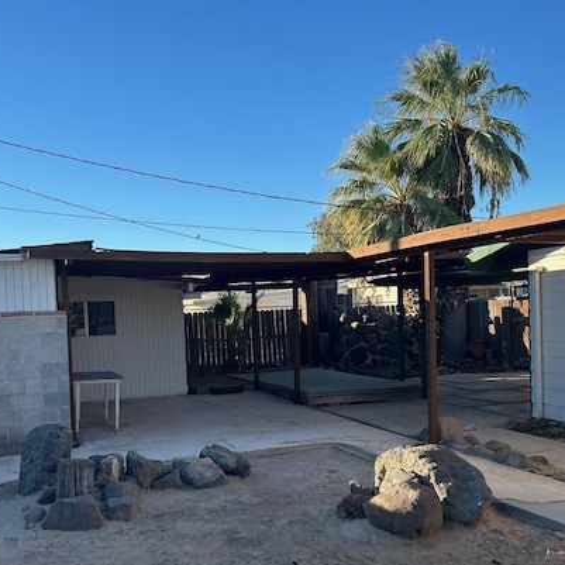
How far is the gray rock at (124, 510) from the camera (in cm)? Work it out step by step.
Opposite edges: (105, 508), (139, 508)
Physical size ~ 28.1 cm
Size in pixels = 139 - 105 = 34 px
Focal length ~ 660 px
Distance from the camera = focal length * physical size / size in pixels = 660 * 28.1 / 34 = 545.5 cm
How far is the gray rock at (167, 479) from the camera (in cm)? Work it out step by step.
Opposite edges: (151, 487), (181, 477)
Physical size ~ 30.7 cm
Size in pixels = sqrt((181 - 151)**2 + (487 - 477)**2) = 32 px
Distance from the camera = focal length * physical size / size in pixels = 660 * 30.7 / 32 = 633.2 cm
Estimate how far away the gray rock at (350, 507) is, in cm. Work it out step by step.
Opposite edges: (336, 516), (370, 497)
Physical size ~ 30.7 cm
Size in pixels = sqrt((370 - 336)**2 + (516 - 497)**2) = 39 px
Distance from the camera = focal length * physical size / size in pixels = 660 * 30.7 / 39 = 519.5 cm
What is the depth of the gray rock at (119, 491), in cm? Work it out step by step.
Opposite edges: (102, 492), (140, 490)
Physical size ~ 33.8 cm
Size in pixels = sqrt((140 - 102)**2 + (492 - 490)**2) = 38 px
Distance from the camera = focal length * physical size / size in pixels = 660 * 33.8 / 38 = 587.1 cm
